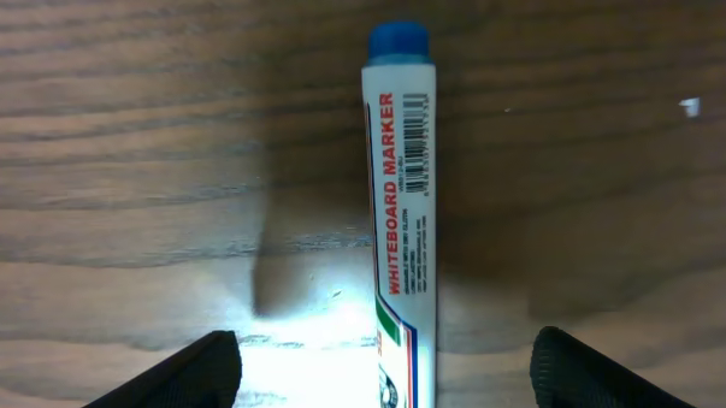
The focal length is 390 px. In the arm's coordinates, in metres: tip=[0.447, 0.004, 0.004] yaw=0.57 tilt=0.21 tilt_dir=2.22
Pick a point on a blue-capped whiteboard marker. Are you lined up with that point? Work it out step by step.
Blue-capped whiteboard marker: pixel (400, 70)
Going straight down, the gripper lands at: (381, 353)
Gap right in the image ≈ 0.004 m
Gap up in the image ≈ 0.065 m
Image right, in the arm's axes = (cos(yaw), sin(yaw)) = (cos(0.57), sin(0.57)) = (0.842, 0.540)
Image up, in the arm's axes = (-sin(yaw), cos(yaw)) = (-0.540, 0.842)
Move = gap right × image right + gap up × image up = 0.004 × (0.842, 0.540) + 0.065 × (-0.540, 0.842) = (-0.032, 0.057) m
New position = tip + move = (0.447, 0.004) + (-0.032, 0.057) = (0.415, 0.061) m
Length of the move = √((-0.032)² + 0.057²) = 0.065 m
Lined up (within 0.02 m)? 0.065 ≥ 0.02, so no
